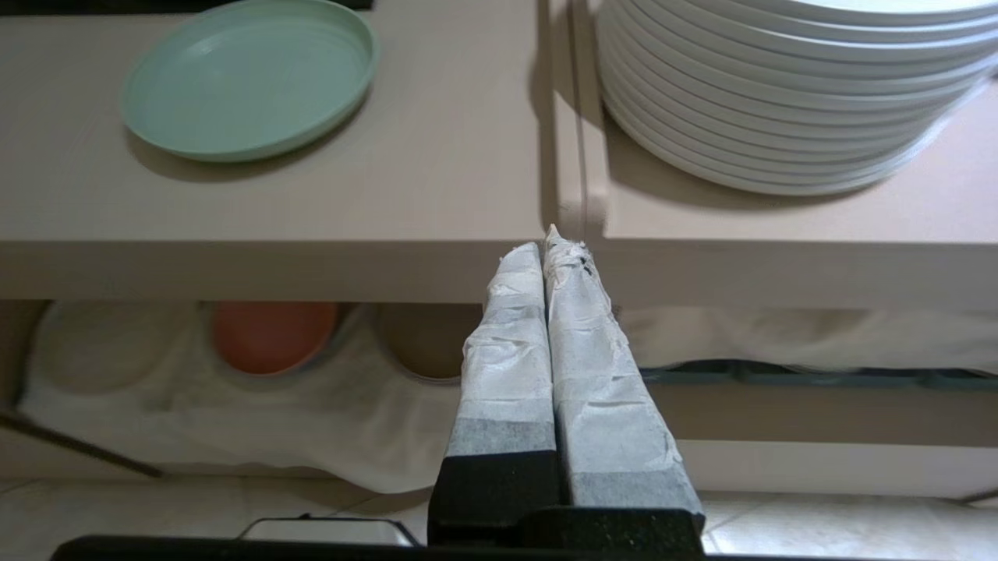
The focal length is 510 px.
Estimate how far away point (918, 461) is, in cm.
78.3
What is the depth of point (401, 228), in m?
0.31
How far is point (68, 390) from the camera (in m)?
0.73
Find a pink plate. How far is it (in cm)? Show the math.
Location: (272, 334)
Edge pixels: (213, 338), (326, 339)
Apparent span = sqrt((326 - 213)^2 + (339 - 338)^2) = 113 px
True span ≈ 16.6 cm
Depth = focal length * true span / apparent span = 510 * 16.6 / 113 = 74.9 cm
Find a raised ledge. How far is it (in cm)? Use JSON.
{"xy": [780, 210], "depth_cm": 30.9}
